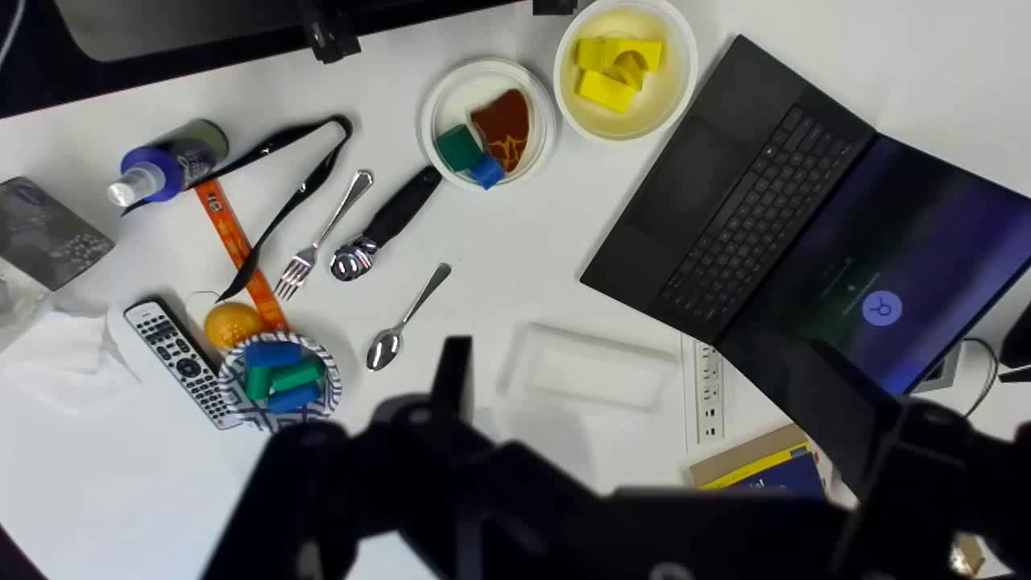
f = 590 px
From end to end, how long is the keyboard?
A) 167 mm
B) 291 mm
B
How far is the orange strip from me, looking through this camera?
A) 661 mm
B) 372 mm
C) 209 mm
D) 118 mm
A
What is the depth value of the keyboard?
A) 1171 mm
B) 731 mm
B
